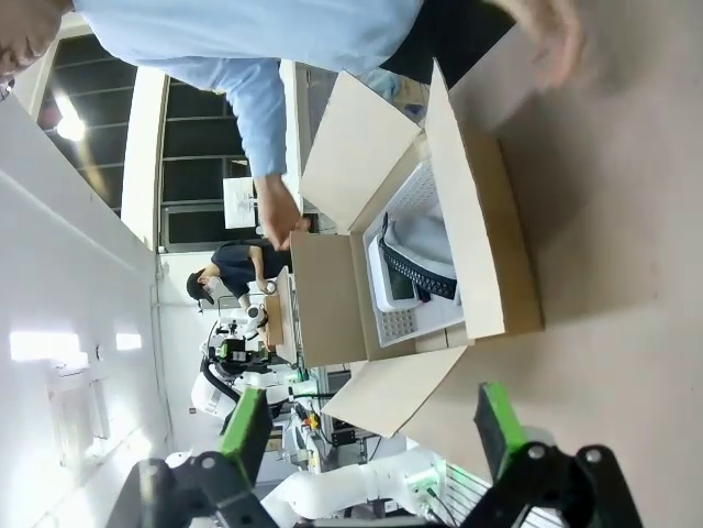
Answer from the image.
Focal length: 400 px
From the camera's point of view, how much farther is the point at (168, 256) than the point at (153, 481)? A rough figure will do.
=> Roughly 182 inches
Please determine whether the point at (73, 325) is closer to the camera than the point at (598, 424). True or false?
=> False
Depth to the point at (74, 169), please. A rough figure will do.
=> Roughly 95 inches
